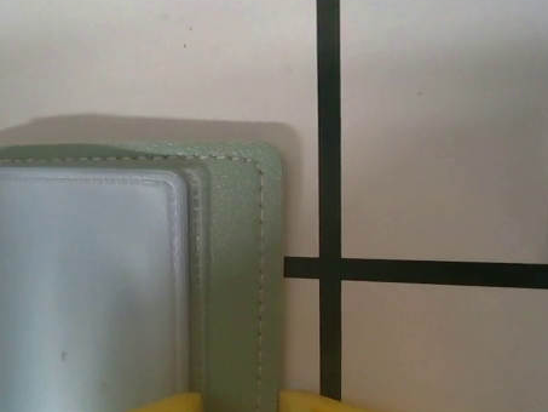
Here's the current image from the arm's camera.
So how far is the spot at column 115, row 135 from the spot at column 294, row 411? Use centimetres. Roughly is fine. 6 centimetres
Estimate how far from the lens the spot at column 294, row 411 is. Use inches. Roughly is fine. 3 inches
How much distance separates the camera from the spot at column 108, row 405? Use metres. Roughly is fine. 0.09 metres
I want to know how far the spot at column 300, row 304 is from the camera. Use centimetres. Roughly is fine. 9 centimetres
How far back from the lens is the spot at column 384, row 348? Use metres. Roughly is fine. 0.08 metres
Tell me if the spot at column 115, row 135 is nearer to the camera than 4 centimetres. no
